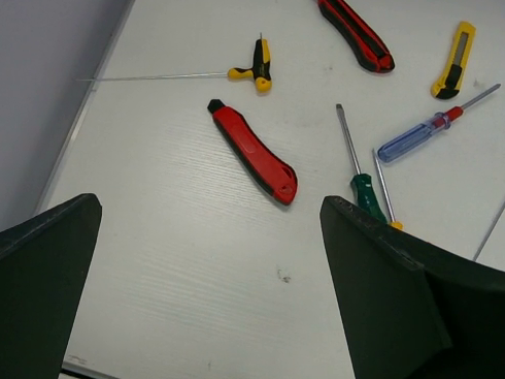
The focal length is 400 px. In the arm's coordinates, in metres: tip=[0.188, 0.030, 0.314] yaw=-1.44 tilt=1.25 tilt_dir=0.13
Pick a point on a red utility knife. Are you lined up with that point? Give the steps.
Red utility knife: pixel (277, 179)
Going straight down, the gripper lands at: (221, 275)
Error right in the picture: about 0.063 m
Error up in the picture: about 0.102 m
Picture right, in the arm's axes = (cos(yaw), sin(yaw)) = (cos(-1.44), sin(-1.44)) = (0.130, -0.991)
Picture up, in the arm's axes = (-sin(yaw), cos(yaw)) = (0.991, 0.130)
Move = error right * picture right + error up * picture up = 0.063 * (0.130, -0.991) + 0.102 * (0.991, 0.130) = (0.109, -0.049) m
New position = tip + move = (0.188, 0.030) + (0.109, -0.049) = (0.297, -0.019) m
Distance to move = sqrt(0.109^2 + (-0.049)^2) = 0.120 m
Lined up (within 0.02 m)? 0.120 >= 0.02, so no
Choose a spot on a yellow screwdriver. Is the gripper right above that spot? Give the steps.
Yellow screwdriver: pixel (260, 72)
Going straight down, the gripper lands at: (221, 275)
Error right in the picture: about 0.047 m
Error up in the picture: about 0.244 m
Picture right, in the arm's axes = (cos(yaw), sin(yaw)) = (cos(-1.44), sin(-1.44)) = (0.130, -0.991)
Picture up, in the arm's axes = (-sin(yaw), cos(yaw)) = (0.991, 0.130)
Move = error right * picture right + error up * picture up = 0.047 * (0.130, -0.991) + 0.244 * (0.991, 0.130) = (0.248, -0.015) m
New position = tip + move = (0.188, 0.030) + (0.248, -0.015) = (0.436, 0.015) m
Distance to move = sqrt(0.248^2 + (-0.015)^2) = 0.248 m
Lined up (within 0.02 m)? 0.248 >= 0.02, so no
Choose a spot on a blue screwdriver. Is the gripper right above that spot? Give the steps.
Blue screwdriver: pixel (431, 127)
Going straight down, the gripper lands at: (221, 275)
Error right in the picture: about 0.250 m
Error up in the picture: about 0.168 m
Picture right, in the arm's axes = (cos(yaw), sin(yaw)) = (cos(-1.44), sin(-1.44)) = (0.130, -0.991)
Picture up, in the arm's axes = (-sin(yaw), cos(yaw)) = (0.991, 0.130)
Move = error right * picture right + error up * picture up = 0.250 * (0.130, -0.991) + 0.168 * (0.991, 0.130) = (0.199, -0.226) m
New position = tip + move = (0.188, 0.030) + (0.199, -0.226) = (0.387, -0.196) m
Distance to move = sqrt(0.199^2 + (-0.226)^2) = 0.301 m
Lined up (within 0.02 m)? 0.301 >= 0.02, so no
